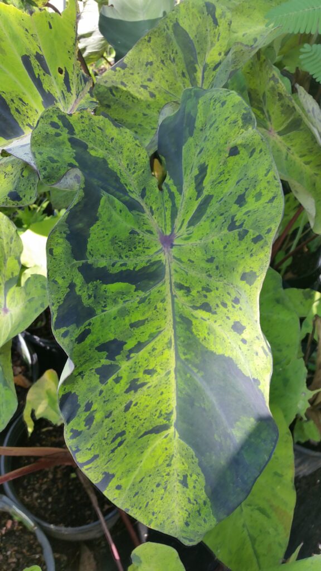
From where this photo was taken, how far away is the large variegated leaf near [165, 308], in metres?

0.475 metres

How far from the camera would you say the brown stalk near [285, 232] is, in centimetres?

71.4 centimetres

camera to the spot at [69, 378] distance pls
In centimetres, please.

43.6 centimetres

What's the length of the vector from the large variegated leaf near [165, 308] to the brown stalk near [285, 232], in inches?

11.4 inches

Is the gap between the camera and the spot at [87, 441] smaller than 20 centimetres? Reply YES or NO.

NO

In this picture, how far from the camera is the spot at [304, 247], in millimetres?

835 millimetres

